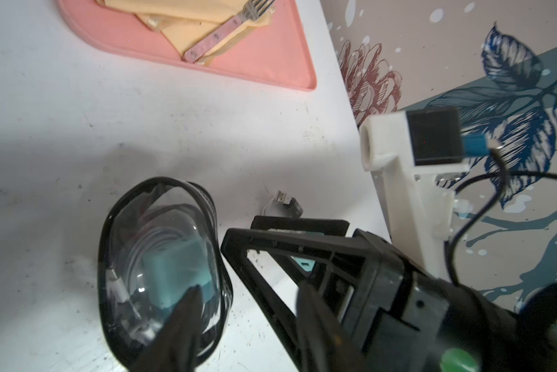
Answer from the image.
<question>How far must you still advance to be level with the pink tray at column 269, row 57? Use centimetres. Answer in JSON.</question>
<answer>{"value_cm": 32.4}</answer>
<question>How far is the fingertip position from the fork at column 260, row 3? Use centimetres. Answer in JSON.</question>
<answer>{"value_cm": 37.8}</answer>
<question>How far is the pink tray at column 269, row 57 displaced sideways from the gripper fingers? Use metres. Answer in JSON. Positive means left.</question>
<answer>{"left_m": -0.032}</answer>
